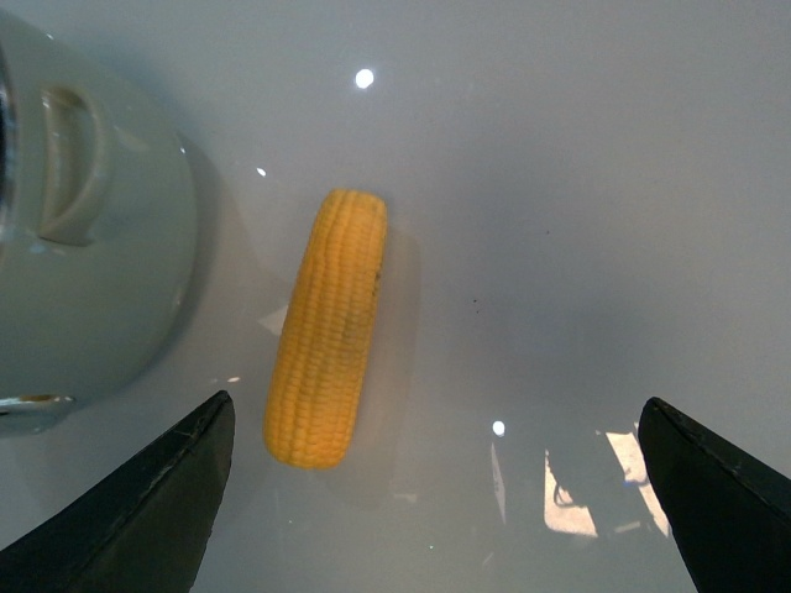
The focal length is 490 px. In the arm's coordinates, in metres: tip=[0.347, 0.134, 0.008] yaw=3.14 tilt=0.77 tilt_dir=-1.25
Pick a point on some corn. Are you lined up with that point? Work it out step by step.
Corn: pixel (328, 326)
Where the gripper would land if it went straight down: (505, 405)
Gap right in the picture: about -0.084 m
Gap up in the picture: about 0.039 m
Picture right, in the arm's axes = (cos(yaw), sin(yaw)) = (cos(3.14), sin(3.14)) = (-1.000, 0.002)
Picture up, in the arm's axes = (-sin(yaw), cos(yaw)) = (-0.002, -1.000)
Move = gap right * picture right + gap up * picture up = -0.084 * (-1.000, 0.002) + 0.039 * (-0.002, -1.000) = (0.084, -0.039) m
Goal = tip + move = (0.347, 0.134) + (0.084, -0.039) = (0.431, 0.095) m
Distance to move = sqrt(0.084^2 + (-0.039)^2) = 0.093 m
Lined up (within 0.02 m)? 0.093 >= 0.02, so no
